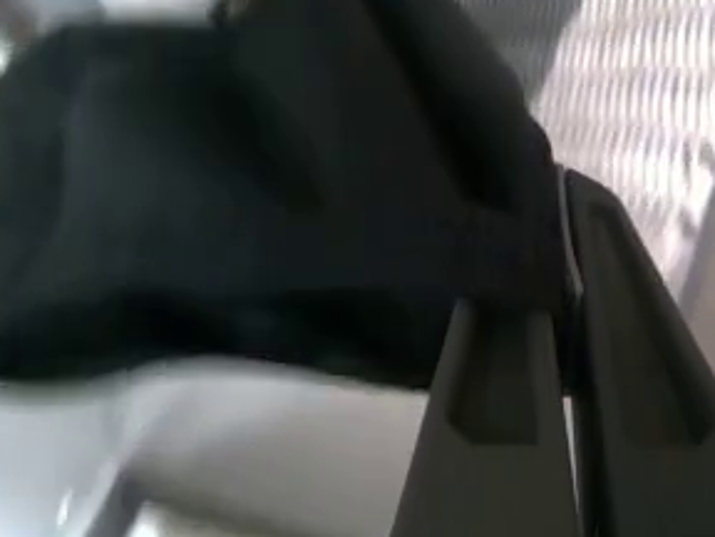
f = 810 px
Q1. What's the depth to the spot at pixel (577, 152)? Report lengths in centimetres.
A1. 43.1 cm

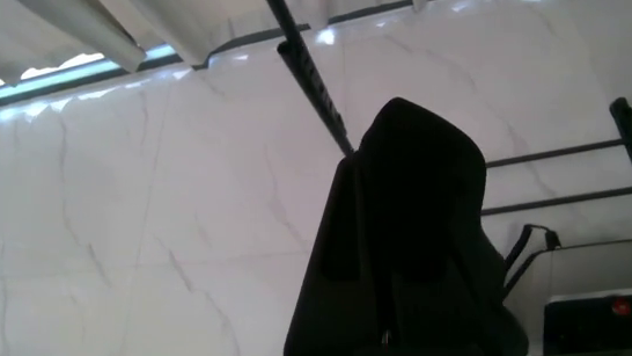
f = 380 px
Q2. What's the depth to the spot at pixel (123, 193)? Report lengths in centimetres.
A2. 152.6 cm

